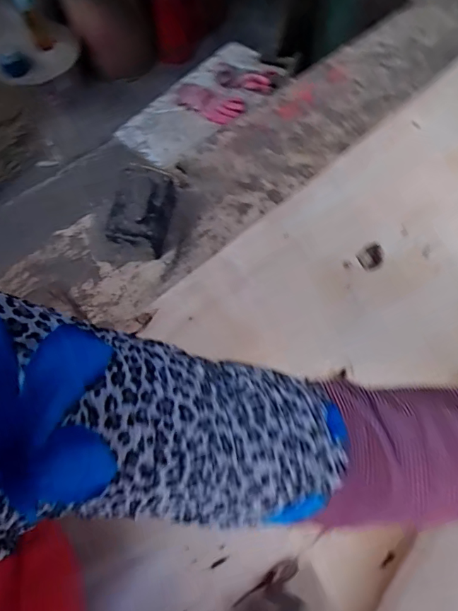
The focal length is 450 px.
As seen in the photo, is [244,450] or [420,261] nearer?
[244,450]

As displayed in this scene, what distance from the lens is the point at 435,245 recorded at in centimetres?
62.3

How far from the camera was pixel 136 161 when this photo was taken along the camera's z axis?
123.1 cm

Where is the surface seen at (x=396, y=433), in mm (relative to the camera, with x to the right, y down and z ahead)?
(92, 70, 246)

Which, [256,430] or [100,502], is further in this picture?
[256,430]

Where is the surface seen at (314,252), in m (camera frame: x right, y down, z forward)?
(0.122, -0.076, 0.638)

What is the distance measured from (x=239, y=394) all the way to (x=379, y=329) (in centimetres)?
41.9

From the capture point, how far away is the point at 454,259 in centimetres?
61.3

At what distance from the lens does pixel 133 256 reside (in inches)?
25.76

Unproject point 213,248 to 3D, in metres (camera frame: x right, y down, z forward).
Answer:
(-0.023, -0.084, 0.659)

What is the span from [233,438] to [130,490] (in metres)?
0.052

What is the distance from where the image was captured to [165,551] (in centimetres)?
49.4

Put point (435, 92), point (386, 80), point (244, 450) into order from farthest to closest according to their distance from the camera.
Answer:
point (386, 80)
point (435, 92)
point (244, 450)

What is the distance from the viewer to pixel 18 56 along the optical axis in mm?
2058

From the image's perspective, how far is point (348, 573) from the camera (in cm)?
48.4

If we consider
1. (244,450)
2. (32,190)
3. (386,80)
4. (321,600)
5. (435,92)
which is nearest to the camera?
(244,450)

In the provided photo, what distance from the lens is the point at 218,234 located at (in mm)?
671

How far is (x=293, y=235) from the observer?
648 mm

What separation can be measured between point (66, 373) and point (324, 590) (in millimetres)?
448

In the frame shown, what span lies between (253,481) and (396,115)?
66.8 cm

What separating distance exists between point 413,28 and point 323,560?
0.840 meters

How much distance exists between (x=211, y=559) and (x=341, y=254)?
16.49 inches

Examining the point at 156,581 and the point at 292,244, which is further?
the point at 292,244
